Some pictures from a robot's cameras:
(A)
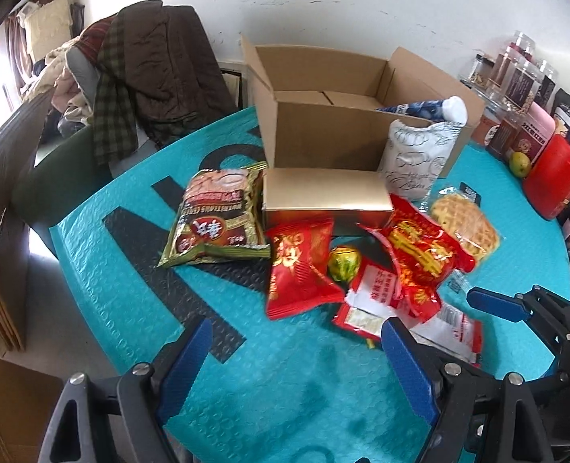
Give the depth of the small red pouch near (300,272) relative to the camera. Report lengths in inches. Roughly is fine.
6
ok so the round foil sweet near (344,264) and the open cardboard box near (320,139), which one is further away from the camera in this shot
open cardboard box
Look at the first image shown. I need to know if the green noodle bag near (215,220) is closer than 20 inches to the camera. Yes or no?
Yes.
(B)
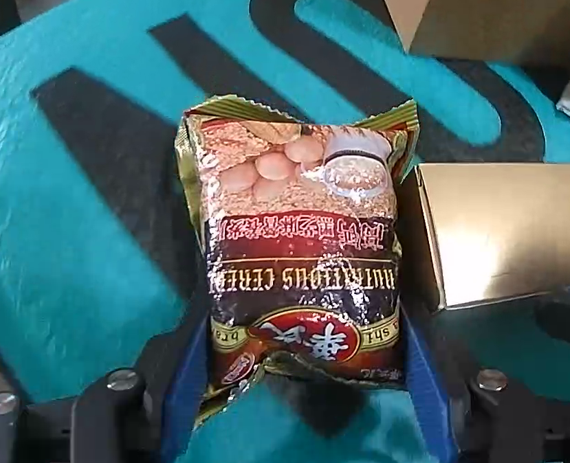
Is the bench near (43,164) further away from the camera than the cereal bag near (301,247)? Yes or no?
Yes.
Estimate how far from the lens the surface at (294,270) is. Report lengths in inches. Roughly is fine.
4
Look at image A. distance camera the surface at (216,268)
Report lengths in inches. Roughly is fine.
7
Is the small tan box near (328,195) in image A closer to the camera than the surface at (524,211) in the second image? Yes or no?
No.
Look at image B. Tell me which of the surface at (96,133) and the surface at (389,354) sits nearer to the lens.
surface at (389,354)
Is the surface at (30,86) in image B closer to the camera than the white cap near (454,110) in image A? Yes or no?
Yes.
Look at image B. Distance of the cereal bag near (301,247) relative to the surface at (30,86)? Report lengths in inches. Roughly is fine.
5
